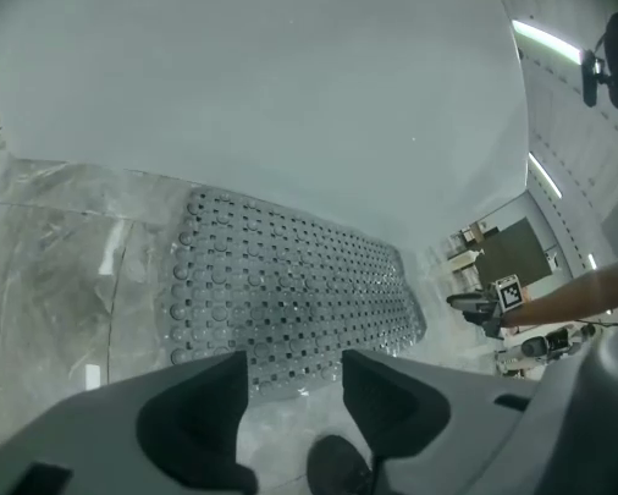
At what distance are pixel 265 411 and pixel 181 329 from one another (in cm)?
16.2

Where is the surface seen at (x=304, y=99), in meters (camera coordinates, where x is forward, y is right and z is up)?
(0.247, -0.004, 0.229)

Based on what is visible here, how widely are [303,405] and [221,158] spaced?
0.438 m

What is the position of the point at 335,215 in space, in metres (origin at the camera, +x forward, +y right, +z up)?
(0.495, 0.071, 0.086)

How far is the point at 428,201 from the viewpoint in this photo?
50.1cm

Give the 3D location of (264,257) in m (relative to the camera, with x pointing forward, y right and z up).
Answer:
(0.316, -0.078, -0.017)

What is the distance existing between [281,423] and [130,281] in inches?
11.35

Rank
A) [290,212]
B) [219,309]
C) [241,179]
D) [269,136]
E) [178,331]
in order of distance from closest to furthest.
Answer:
[178,331] < [219,309] < [269,136] < [241,179] < [290,212]

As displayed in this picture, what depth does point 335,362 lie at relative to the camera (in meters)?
0.292

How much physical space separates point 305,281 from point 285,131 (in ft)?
0.885

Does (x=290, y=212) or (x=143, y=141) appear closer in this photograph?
(x=143, y=141)

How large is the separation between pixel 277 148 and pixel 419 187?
1.238 feet

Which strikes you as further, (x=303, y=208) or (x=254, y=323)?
(x=303, y=208)

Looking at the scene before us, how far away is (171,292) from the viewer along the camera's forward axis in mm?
202

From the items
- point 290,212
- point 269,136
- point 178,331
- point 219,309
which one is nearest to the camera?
point 178,331

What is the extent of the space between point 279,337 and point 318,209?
0.317 meters

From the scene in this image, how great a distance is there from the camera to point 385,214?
52.7cm

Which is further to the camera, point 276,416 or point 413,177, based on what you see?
point 413,177

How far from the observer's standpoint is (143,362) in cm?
14.2

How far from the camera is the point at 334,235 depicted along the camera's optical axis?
473mm

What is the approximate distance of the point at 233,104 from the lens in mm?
230

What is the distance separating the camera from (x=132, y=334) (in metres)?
0.150

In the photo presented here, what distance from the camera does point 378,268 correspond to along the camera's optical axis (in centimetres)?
52.9
